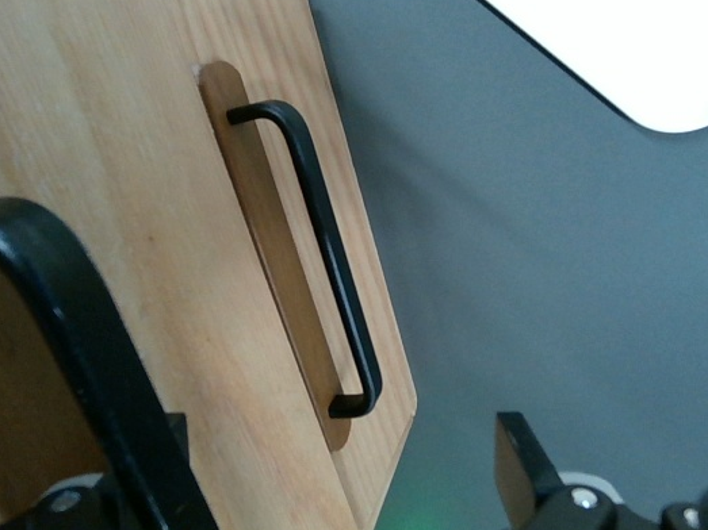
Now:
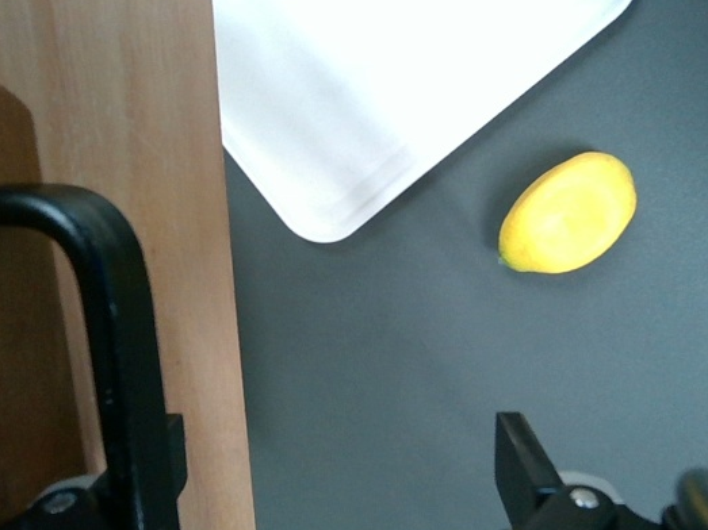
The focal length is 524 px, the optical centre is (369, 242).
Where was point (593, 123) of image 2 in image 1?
out of view
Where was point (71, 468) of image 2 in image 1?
moved
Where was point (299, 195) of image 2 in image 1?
[642, 80]
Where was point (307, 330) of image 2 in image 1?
[657, 246]
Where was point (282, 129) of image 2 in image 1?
[612, 0]
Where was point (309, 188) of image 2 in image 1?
[656, 68]
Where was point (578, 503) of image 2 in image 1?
on the gripper
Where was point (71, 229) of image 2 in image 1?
moved
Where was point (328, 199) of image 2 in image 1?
[685, 76]
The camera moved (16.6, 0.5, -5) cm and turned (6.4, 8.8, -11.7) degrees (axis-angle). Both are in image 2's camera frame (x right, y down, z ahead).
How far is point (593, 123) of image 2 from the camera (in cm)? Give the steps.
In image 1: out of view, so can't triangulate
Depth ≈ 31.1 cm
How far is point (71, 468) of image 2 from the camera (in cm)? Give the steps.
In image 1: it moved, so can't triangulate
Depth ≈ 13.2 cm
